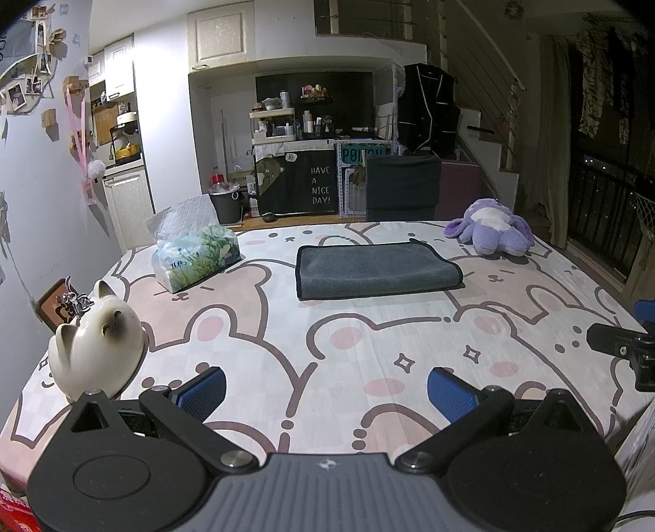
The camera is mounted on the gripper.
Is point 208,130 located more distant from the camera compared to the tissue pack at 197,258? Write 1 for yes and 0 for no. 1
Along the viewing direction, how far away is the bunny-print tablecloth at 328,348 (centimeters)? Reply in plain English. The bunny-print tablecloth at 328,348 lies at roughly 41.4 centimeters from the camera.
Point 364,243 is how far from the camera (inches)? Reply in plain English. Point 364,243 is at a depth of 27.4 inches.
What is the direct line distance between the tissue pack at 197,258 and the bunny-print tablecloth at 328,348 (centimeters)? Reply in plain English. The distance of the tissue pack at 197,258 from the bunny-print tablecloth at 328,348 is about 31.7 centimeters.
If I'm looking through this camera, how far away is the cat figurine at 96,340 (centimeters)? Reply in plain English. The estimated depth of the cat figurine at 96,340 from the camera is 30.9 centimeters.
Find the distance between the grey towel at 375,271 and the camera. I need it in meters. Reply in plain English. The camera is separated from the grey towel at 375,271 by 0.567 meters.
